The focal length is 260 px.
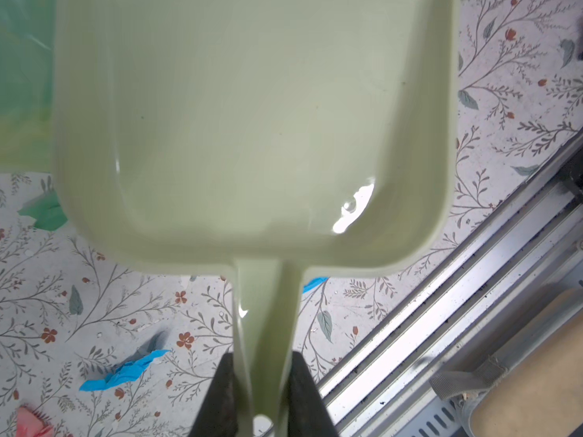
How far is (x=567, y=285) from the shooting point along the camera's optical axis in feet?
1.029

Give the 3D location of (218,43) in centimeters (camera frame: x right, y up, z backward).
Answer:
(-2.8, 6.2, -9.7)

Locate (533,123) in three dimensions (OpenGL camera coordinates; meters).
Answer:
(0.251, 0.093, -0.310)

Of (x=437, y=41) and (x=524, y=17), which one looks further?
(x=524, y=17)

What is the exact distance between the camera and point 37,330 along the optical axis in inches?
11.10

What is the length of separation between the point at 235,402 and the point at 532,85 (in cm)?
39.6

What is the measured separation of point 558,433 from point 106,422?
0.455m

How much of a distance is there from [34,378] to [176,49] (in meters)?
0.403

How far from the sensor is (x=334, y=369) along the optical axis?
30.4 centimetres

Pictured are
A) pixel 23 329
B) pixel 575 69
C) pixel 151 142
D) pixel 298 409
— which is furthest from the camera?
pixel 575 69

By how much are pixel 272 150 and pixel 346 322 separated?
0.248m

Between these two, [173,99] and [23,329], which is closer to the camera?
[173,99]

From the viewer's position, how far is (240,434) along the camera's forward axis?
0.246ft

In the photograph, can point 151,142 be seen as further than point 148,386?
No

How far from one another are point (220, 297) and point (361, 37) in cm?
26.3

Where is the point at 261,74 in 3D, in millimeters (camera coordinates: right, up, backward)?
(-12, 52, -102)

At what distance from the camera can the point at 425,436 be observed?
30.8 centimetres

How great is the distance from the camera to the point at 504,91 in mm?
307

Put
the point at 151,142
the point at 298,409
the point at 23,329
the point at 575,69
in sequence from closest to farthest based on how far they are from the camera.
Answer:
the point at 298,409, the point at 151,142, the point at 23,329, the point at 575,69

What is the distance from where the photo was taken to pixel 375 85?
110 millimetres

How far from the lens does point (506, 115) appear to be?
308mm

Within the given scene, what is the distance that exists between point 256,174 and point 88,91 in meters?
0.062

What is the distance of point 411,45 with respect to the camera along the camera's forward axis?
0.109 metres
